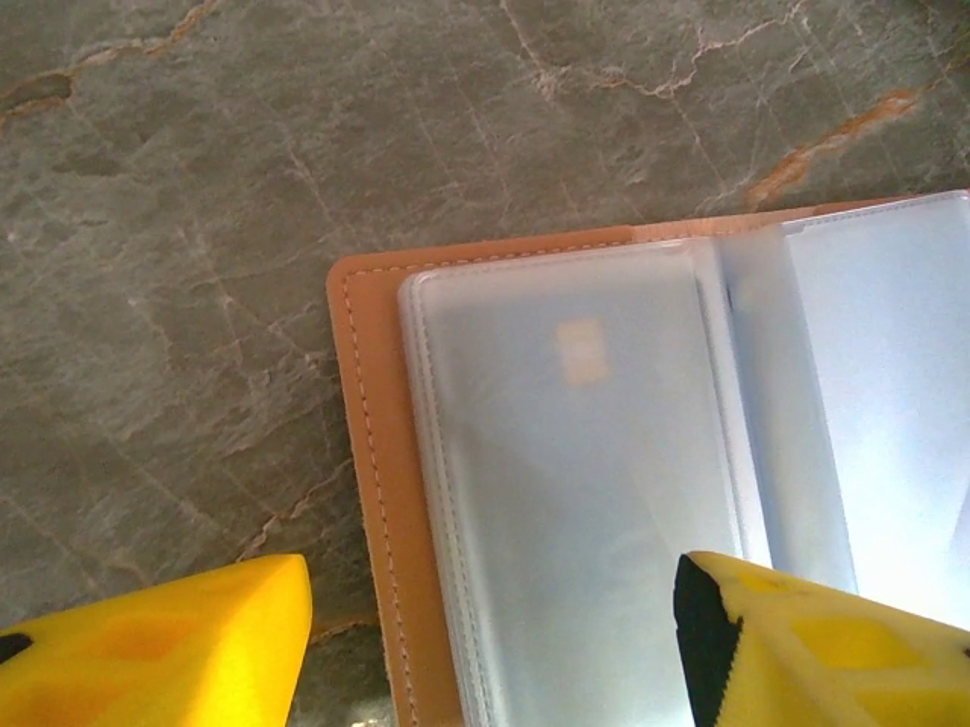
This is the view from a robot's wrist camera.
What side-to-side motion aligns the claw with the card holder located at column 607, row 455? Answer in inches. right 0.8
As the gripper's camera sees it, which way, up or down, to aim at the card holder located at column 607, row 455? up
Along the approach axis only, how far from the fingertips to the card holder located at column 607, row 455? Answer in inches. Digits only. 0.7
